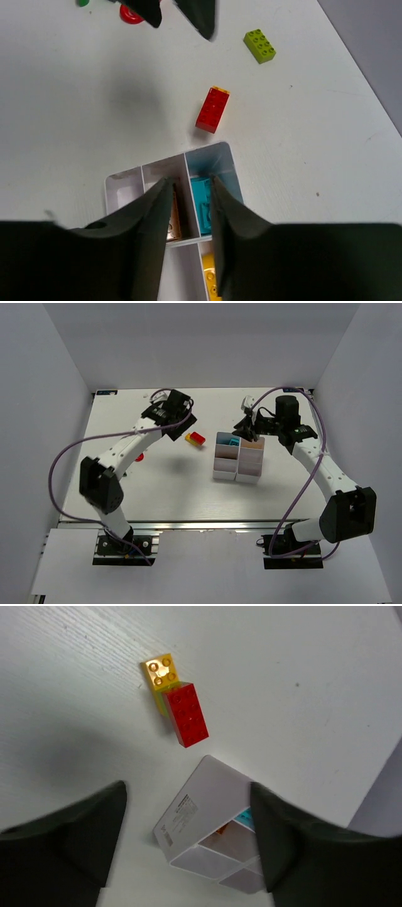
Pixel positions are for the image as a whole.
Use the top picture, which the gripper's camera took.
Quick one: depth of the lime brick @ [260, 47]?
0.467 meters

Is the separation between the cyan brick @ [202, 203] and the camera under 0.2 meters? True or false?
False

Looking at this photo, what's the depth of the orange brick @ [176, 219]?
0.336 meters

